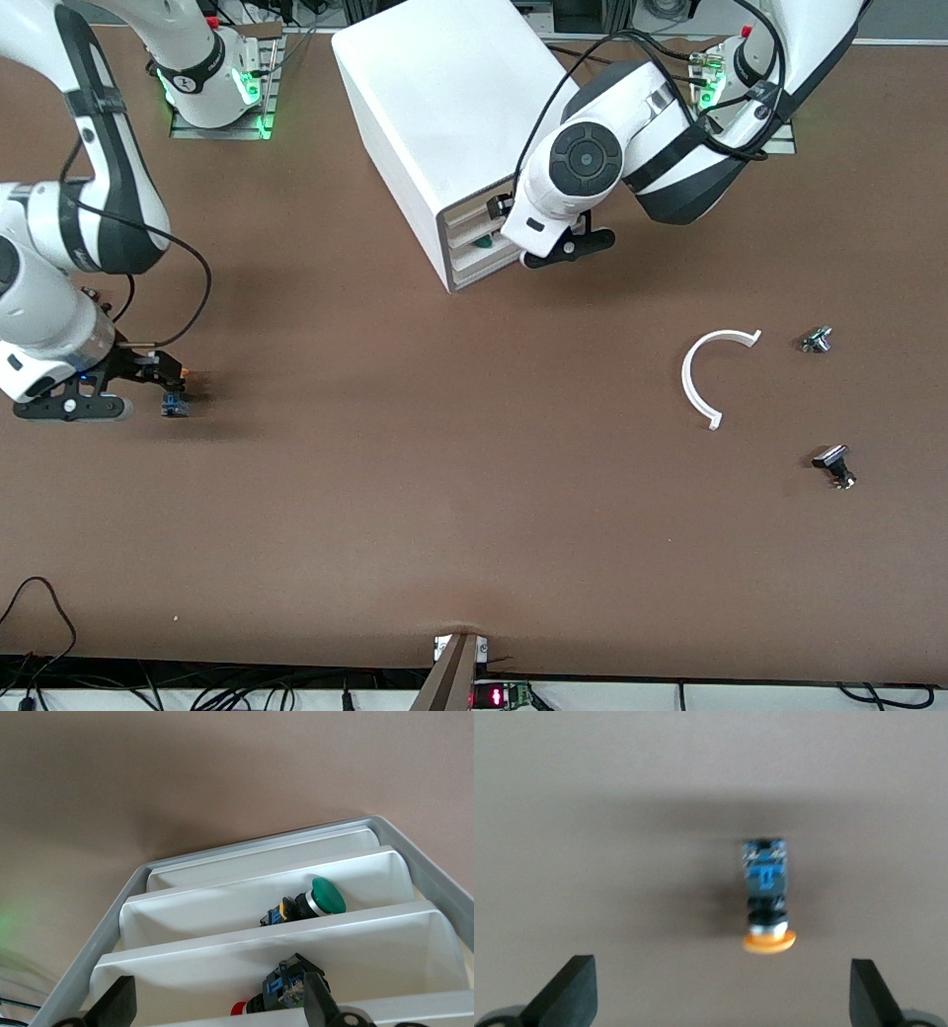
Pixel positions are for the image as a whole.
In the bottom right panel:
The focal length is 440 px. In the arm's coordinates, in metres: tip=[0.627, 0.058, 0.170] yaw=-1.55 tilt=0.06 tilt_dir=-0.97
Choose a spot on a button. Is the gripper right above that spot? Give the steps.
Button: at (767, 904)
Where the gripper would land: (729, 869)
Error right in the picture: about 0.027 m
Error up in the picture: about -0.020 m
Picture right, in the arm's axes = (cos(yaw), sin(yaw)) = (cos(-1.55), sin(-1.55)) = (0.021, -1.000)
Picture up, in the arm's axes = (-sin(yaw), cos(yaw)) = (1.000, 0.021)
Move = error right * picture right + error up * picture up = 0.027 * (0.021, -1.000) + (-0.020) * (1.000, 0.021) = (-0.019, -0.027) m
Goal = tip + move = (0.627, 0.058) + (-0.019, -0.027) = (0.608, 0.031) m
Distance to move = sqrt((-0.019)^2 + (-0.027)^2) = 0.033 m
Lined up (within 0.02 m)? 0.033 >= 0.02, so no
